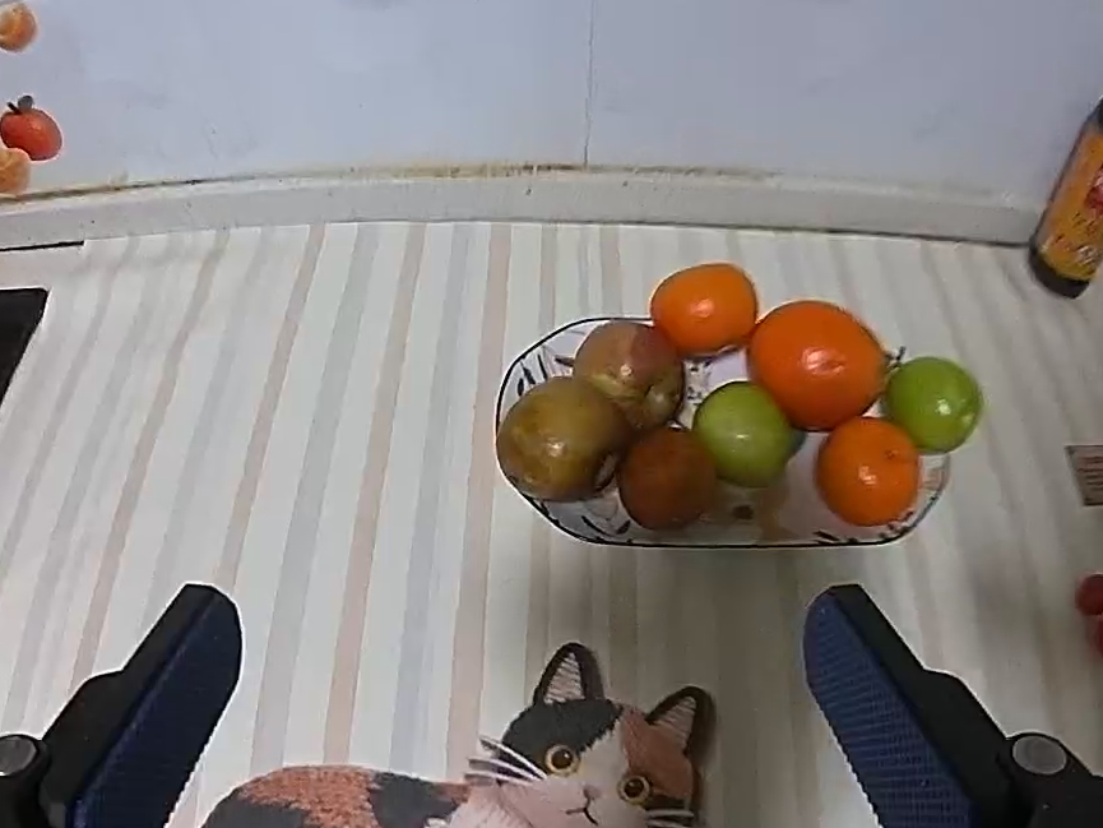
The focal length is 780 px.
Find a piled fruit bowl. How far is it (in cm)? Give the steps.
Location: (693, 424)
Endpoints: (738, 269), (738, 546)
Span in pixels = 546 - 269 = 277 px
Physical span ≈ 15.5 cm
Depth = focal length · physical span / span in pixels = 780 · 15.5 / 277 = 43.6 cm
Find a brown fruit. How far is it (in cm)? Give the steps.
Location: (629, 361)
Endpoints: (593, 332), (679, 409)
Span in pixels = √((679 - 593)² + (409 - 332)²) = 115 px
Physical span ≈ 6.3 cm
Depth = focal length · physical span / span in pixels = 780 · 6.3 / 115 = 42.7 cm
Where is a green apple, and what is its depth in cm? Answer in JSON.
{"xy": [934, 396], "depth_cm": 38.7}
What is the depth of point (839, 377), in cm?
40.0
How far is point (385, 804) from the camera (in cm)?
33.4
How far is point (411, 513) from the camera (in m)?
0.43
